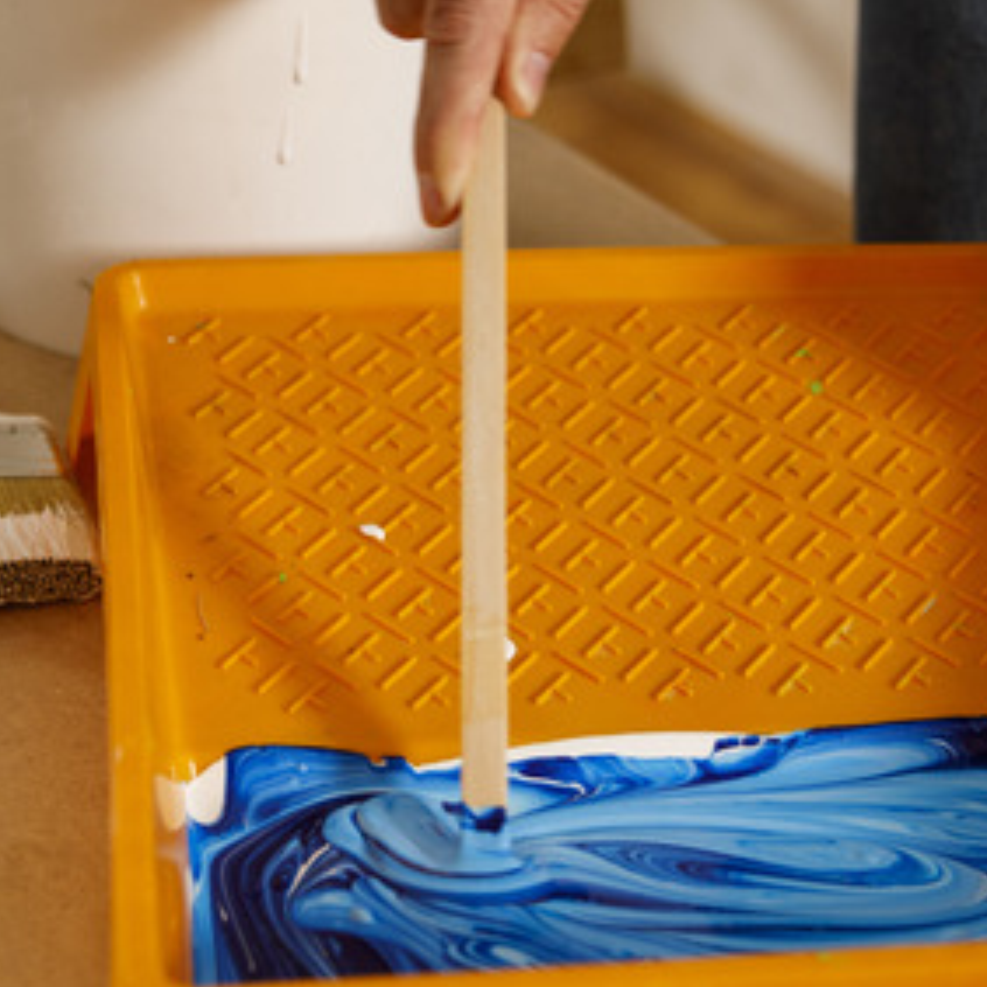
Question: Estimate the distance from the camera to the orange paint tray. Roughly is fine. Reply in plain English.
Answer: 33 in.

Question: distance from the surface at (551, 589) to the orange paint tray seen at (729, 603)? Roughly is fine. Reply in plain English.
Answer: Just about 2 in.

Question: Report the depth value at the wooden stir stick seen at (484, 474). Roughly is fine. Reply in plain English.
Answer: Approximately 31 in.

